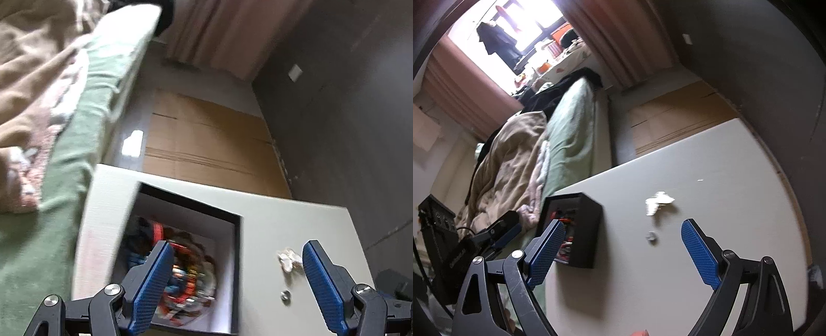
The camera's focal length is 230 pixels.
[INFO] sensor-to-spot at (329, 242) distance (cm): 31.3
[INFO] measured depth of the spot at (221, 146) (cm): 107.6
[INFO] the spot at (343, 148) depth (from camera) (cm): 78.8
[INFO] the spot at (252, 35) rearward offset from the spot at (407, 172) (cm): 77.8
